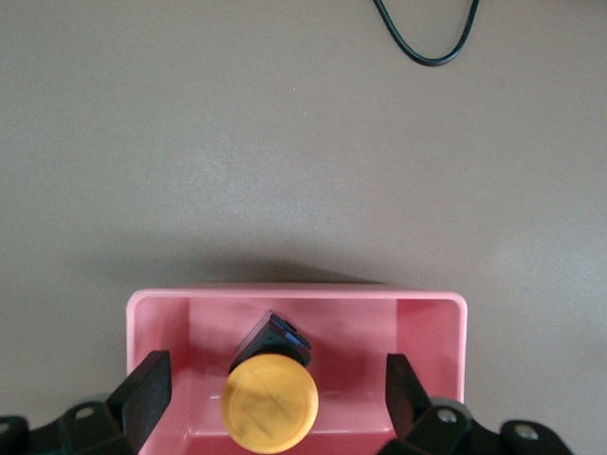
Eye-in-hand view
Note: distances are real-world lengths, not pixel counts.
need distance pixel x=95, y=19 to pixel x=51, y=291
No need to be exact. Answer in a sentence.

My estimate is 16 cm.

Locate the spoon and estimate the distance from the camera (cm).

I'd need a view that shows the spoon, and this one doesn't.

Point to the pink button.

I'd need a view that shows the pink button, and this one doesn't.

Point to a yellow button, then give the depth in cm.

x=269, y=405, 14 cm

